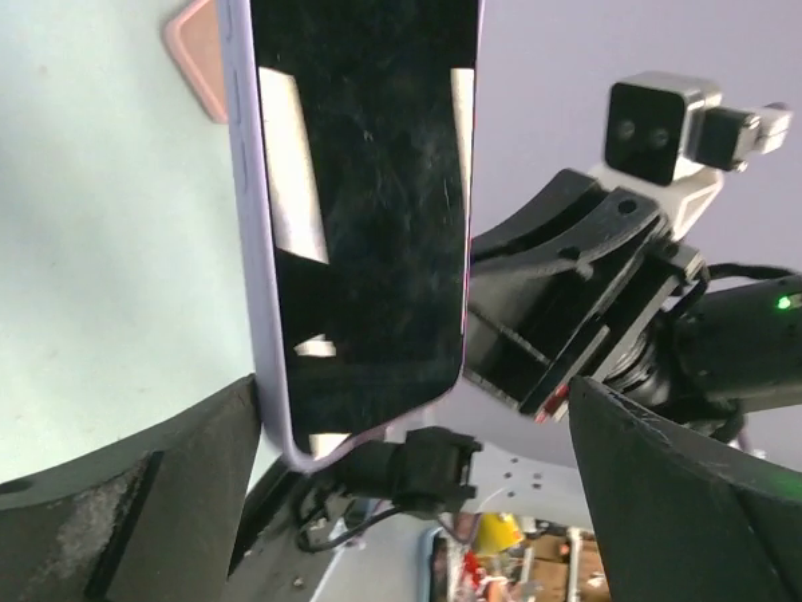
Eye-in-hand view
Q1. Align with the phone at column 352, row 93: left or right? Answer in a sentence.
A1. With respect to the fingers, the phone at column 352, row 93 is located on the left.

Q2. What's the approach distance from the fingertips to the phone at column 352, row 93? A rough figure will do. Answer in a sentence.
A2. In the gripper's forward direction, the gap from the tips to the phone at column 352, row 93 measures 4 centimetres.

